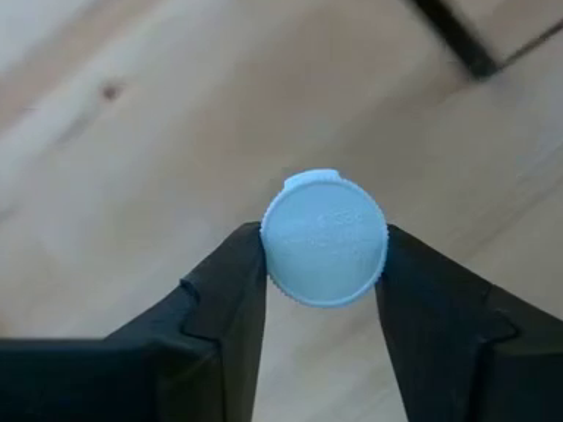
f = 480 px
Width-wise, the white cap at x=326, y=233 comes in at 2.6 cm.
